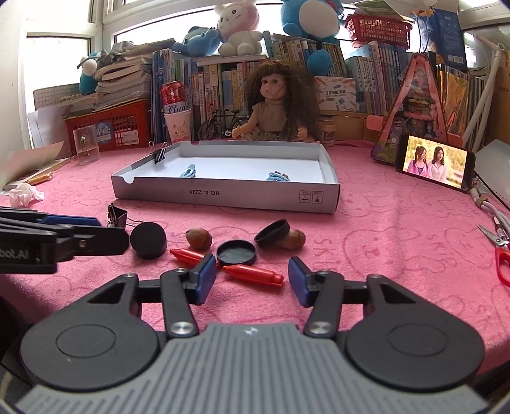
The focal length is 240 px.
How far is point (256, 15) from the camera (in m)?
0.58
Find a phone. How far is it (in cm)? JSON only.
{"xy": [435, 166], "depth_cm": 34.4}
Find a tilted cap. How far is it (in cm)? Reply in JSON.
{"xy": [273, 234], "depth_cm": 19.6}
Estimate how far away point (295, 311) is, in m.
0.14
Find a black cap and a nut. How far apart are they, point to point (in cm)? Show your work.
Black cap: at (236, 253), depth ~ 19.7 cm
Nut: at (199, 239), depth ~ 19.9 cm
Gap across the image ~ 3.4 cm
Depth gap = 19.9 - 19.7 = 0.2 cm
Distance = sqrt(gap across the image**2 + depth gap**2) = sqrt(3.4**2 + 0.2**2) = 3.4 cm
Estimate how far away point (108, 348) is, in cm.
4.2
